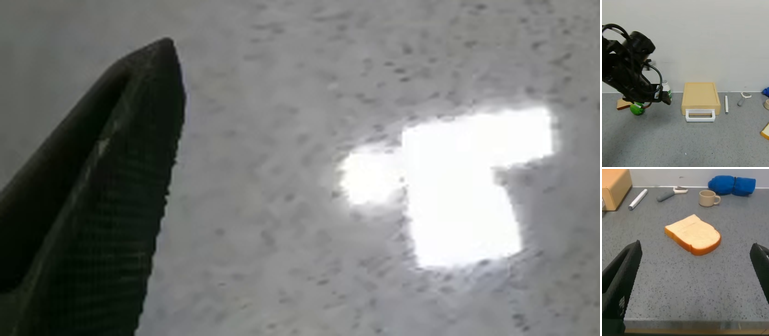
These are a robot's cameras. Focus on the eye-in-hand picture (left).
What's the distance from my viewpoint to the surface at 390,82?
329 mm
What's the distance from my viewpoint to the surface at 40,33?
328 mm
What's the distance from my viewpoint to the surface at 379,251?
356 mm
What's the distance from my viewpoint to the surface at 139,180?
104 mm
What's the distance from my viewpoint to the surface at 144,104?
106 mm
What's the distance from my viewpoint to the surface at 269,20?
322 mm
